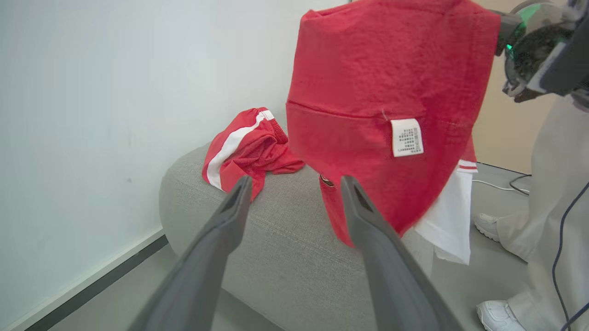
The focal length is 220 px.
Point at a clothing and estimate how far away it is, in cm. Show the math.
Pixel: (248, 152)
Edges: (226, 128), (263, 185)
Apparent size = sqrt((263 - 226)^2 + (185 - 128)^2) = 68 px
Real size ≈ 13.4 cm
Distance = focal length * real size / apparent size = 220 * 13.4 / 68 = 43.4 cm
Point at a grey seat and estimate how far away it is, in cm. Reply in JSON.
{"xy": [295, 274], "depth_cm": 34.4}
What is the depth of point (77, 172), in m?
0.44
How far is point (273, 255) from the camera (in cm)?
35.8
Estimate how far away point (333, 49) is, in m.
0.19
